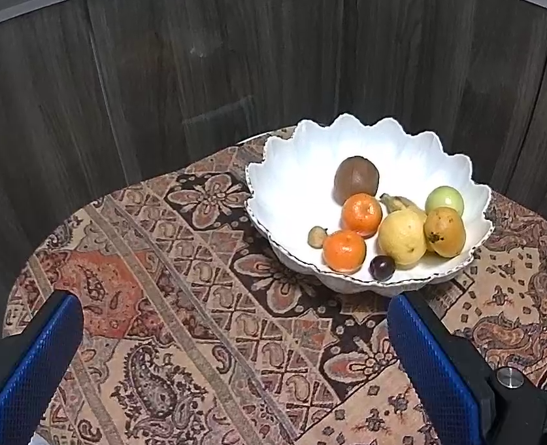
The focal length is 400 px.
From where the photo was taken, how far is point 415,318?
10.2cm

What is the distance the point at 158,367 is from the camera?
344mm

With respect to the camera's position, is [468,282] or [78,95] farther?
[78,95]

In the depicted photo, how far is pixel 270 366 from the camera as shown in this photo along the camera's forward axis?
1.154 feet

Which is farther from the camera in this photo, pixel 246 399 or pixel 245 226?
pixel 245 226

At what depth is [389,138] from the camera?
1.736ft

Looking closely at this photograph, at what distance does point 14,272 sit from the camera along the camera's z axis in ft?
1.84

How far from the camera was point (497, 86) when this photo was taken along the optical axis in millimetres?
479

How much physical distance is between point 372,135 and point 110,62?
370 mm

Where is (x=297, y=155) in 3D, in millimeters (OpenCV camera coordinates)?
(31, -86, 514)

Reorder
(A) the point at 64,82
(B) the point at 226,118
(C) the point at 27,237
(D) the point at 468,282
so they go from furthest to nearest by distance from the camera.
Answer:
(B) the point at 226,118, (C) the point at 27,237, (A) the point at 64,82, (D) the point at 468,282

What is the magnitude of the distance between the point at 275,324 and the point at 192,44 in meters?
0.40

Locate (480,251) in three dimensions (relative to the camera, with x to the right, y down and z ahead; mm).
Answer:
(251, 40, 443)

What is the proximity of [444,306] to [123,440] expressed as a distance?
1.092ft

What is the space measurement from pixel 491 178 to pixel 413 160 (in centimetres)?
15.8

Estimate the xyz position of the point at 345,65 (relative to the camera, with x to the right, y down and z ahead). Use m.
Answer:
(0.141, -0.292, 0.716)

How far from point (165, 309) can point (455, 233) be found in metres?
0.30

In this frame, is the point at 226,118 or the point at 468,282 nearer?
the point at 468,282

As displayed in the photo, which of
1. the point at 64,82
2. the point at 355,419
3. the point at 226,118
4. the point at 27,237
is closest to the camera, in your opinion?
the point at 355,419

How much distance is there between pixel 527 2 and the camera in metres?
0.38

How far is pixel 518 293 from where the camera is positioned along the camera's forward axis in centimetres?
38.5

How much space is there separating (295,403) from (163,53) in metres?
0.47

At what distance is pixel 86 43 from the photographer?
0.44 meters
